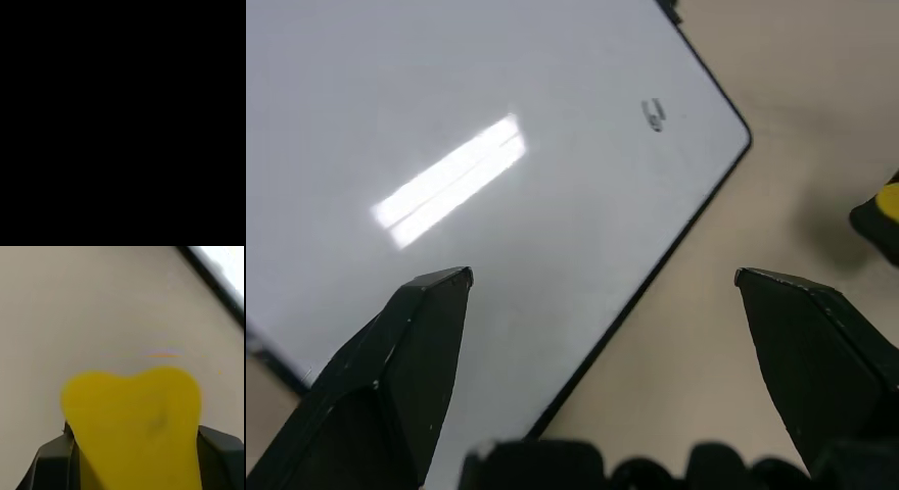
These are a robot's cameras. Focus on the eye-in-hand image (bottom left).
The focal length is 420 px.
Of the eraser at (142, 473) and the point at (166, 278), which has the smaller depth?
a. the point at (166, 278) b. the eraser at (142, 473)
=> b.
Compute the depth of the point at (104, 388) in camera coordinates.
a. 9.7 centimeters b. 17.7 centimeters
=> a.
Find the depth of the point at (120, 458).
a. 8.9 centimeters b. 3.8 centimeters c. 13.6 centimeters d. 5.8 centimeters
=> a.
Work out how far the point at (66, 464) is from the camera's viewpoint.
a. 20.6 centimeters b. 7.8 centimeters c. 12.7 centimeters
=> b.
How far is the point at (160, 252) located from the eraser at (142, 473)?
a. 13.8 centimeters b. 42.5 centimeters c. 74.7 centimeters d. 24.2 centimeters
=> a.
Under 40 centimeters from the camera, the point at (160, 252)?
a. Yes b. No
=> a.
